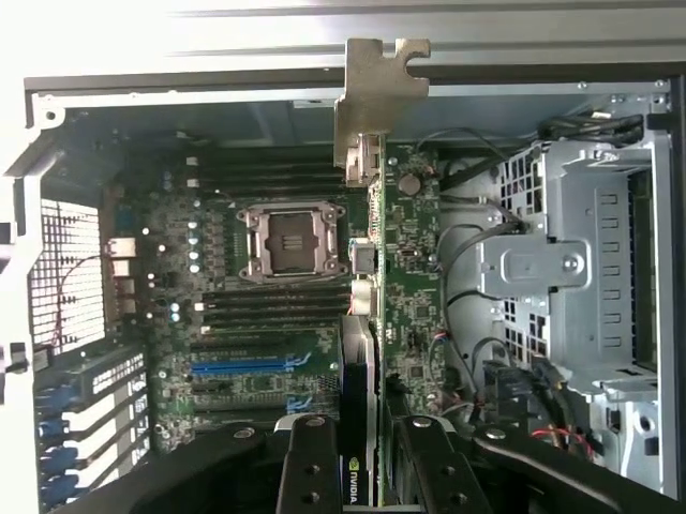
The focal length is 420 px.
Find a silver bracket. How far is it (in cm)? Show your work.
Position in the image: (522, 265)
Edge pixels: (479, 267), (585, 262)
Apparent size = √((585 - 479)² + (267 - 262)²) = 106 px
True size ≈ 8.4 cm
Distance = focal length × true size / apparent size = 420 × 8.4 / 106 = 33.3 cm
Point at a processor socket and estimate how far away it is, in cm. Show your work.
Position in the image: (292, 236)
Edge pixels: (248, 243), (336, 240)
Apparent size = √((336 - 248)² + (243 - 240)²) = 88 px
True size ≈ 8.4 cm
Distance = focal length × true size / apparent size = 420 × 8.4 / 88 = 40.1 cm
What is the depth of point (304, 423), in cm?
10.5
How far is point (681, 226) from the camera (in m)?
0.263
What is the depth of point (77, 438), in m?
0.293
